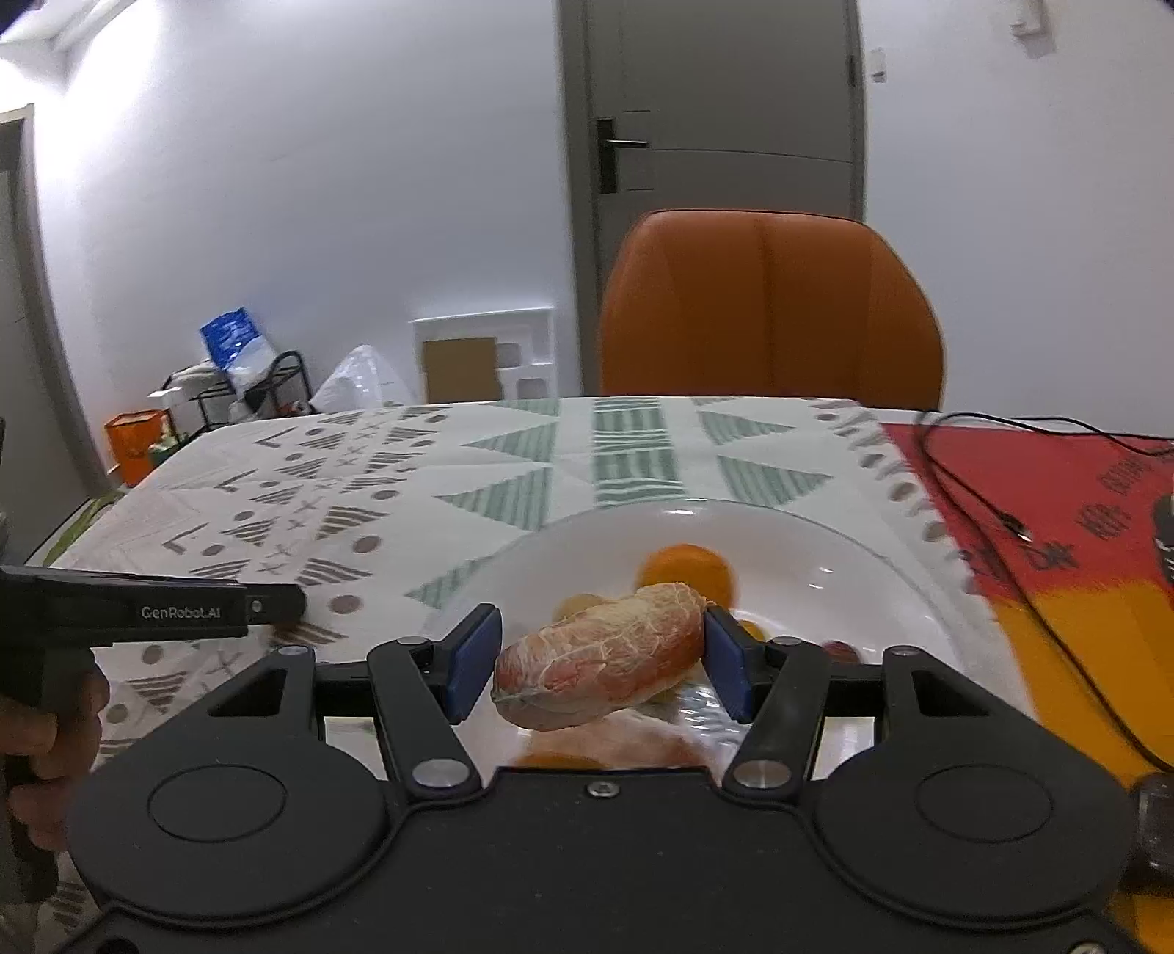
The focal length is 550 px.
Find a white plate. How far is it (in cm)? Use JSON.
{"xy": [805, 581], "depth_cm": 23.4}
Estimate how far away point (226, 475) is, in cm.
40.4
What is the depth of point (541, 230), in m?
1.492
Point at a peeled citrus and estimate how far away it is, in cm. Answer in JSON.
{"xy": [690, 564], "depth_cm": 22.2}
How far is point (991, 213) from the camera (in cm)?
78.1
